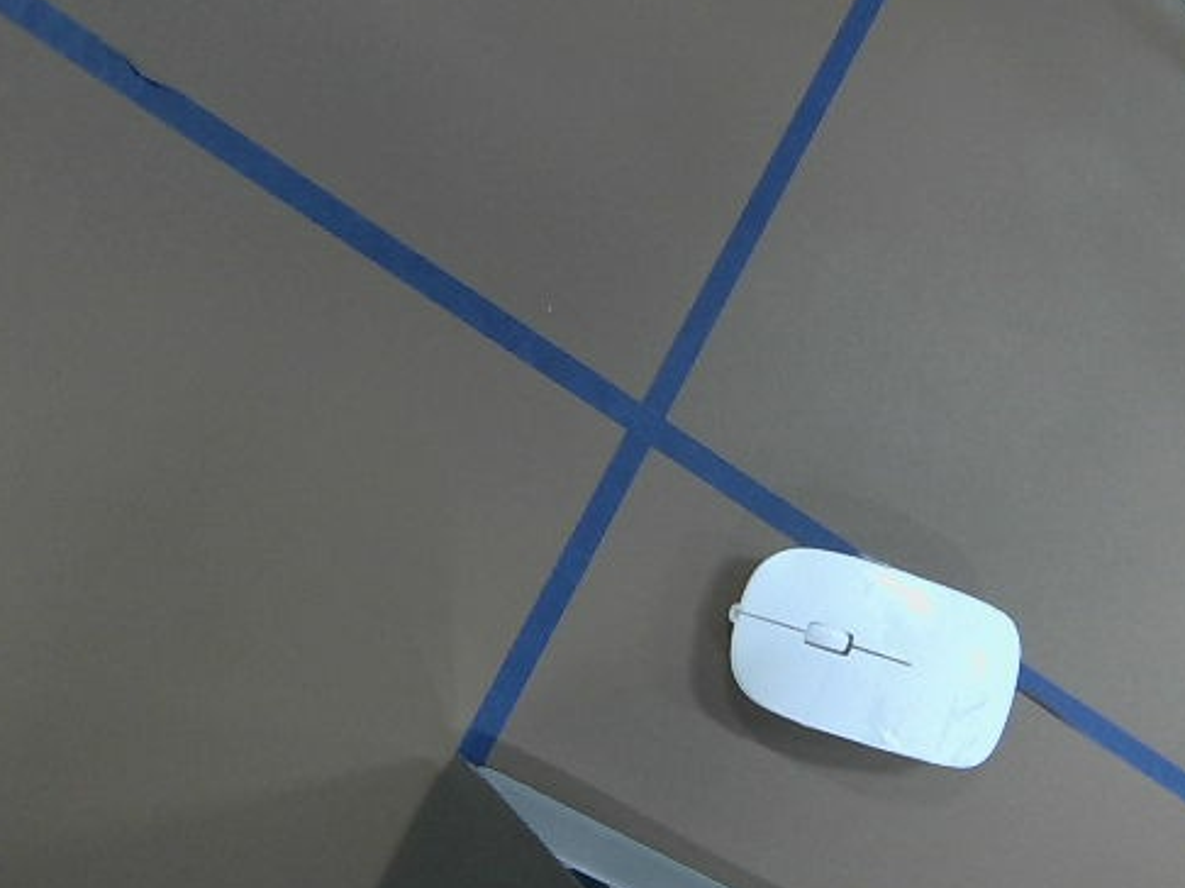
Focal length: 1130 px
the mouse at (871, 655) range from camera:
36.6 centimeters
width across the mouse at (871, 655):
5.7 centimeters
